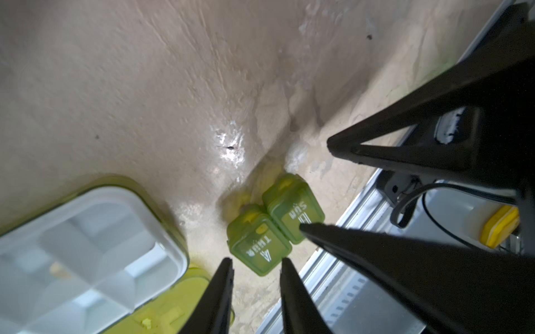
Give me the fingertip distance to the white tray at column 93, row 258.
Approx. 0.081 m.
